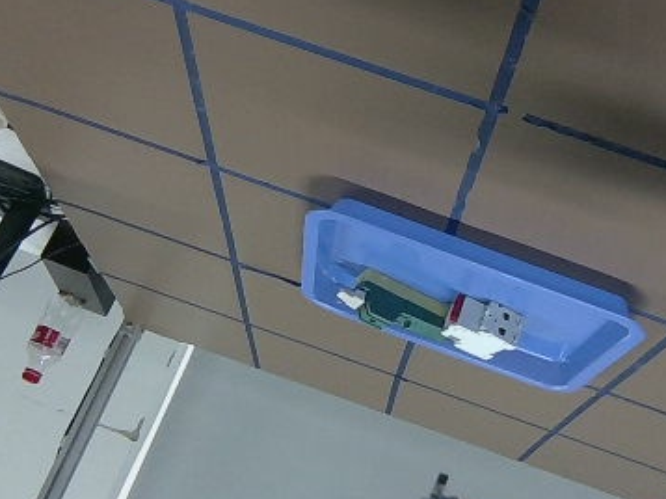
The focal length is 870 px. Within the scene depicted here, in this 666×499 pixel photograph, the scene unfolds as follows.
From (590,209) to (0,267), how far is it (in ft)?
2.997

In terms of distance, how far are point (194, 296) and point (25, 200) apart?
28.8 cm

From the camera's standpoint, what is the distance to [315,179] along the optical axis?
31.44 inches

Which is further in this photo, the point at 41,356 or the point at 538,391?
the point at 41,356

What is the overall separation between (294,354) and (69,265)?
379 millimetres

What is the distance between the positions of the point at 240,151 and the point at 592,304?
0.348 m

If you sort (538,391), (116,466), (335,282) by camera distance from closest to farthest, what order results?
(335,282), (538,391), (116,466)

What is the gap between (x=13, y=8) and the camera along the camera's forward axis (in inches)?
28.43

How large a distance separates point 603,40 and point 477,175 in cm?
20.0

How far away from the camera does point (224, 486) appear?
245.2 centimetres

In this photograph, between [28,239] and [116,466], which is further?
[116,466]

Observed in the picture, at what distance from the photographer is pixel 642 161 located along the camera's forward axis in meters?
0.597

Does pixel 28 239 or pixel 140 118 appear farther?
pixel 28 239

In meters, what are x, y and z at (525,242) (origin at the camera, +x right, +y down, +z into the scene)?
(0.171, -0.006, 0.760)

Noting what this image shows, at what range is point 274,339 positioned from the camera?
1302 mm

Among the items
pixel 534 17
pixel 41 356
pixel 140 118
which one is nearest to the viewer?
pixel 534 17

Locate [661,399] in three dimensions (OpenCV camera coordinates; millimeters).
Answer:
(379, 173, 975)

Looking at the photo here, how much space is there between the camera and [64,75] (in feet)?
2.600

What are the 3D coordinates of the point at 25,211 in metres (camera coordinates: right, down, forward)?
(-0.448, -0.055, 1.293)

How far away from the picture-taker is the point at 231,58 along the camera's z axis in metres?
0.673

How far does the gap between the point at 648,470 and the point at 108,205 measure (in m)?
0.839

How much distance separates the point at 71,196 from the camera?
3.495 feet

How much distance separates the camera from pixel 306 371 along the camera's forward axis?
1405 millimetres
